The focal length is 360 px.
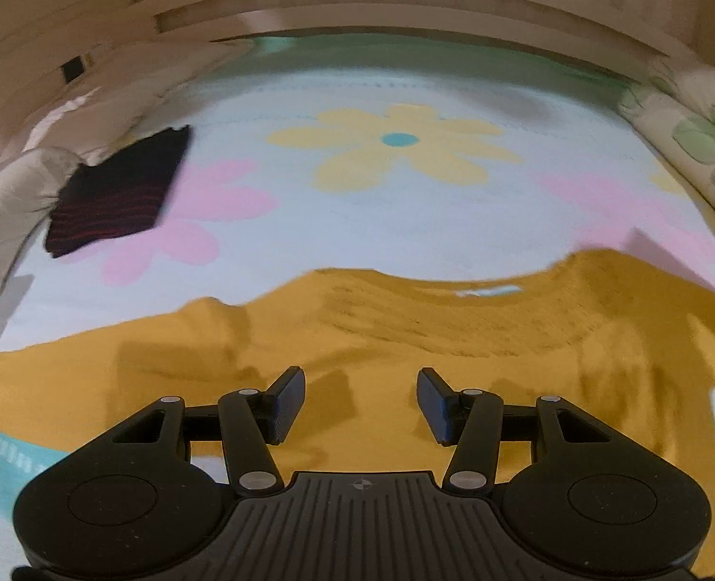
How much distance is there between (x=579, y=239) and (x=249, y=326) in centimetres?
33.0

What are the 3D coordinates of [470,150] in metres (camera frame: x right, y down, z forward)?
(0.148, -0.185, 0.428)

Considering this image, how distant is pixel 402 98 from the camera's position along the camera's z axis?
53.4 centimetres

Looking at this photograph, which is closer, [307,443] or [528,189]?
[307,443]

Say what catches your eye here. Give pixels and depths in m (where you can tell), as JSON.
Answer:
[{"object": "pale blue flowered bedspread", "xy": [366, 213], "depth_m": 0.351}, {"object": "mustard-yellow shirt", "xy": [413, 338], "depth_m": 0.254}, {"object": "leaf-print pillow", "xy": [700, 137]}]

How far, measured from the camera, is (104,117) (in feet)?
1.575

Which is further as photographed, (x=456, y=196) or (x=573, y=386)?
(x=456, y=196)

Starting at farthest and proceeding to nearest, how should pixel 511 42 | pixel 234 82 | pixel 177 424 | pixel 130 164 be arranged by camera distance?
pixel 511 42, pixel 234 82, pixel 130 164, pixel 177 424

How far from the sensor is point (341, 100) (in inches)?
21.01

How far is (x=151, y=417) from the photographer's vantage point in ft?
0.271

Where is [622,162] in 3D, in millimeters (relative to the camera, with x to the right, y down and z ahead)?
(425, -210, 430)

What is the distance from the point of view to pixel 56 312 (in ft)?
0.927

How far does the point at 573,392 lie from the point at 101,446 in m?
0.267

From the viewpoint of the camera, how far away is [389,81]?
0.586m

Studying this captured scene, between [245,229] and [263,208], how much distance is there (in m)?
0.034

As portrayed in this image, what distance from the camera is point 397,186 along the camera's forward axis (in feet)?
1.244

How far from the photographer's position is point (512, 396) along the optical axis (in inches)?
8.64

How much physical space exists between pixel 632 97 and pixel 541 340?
686mm
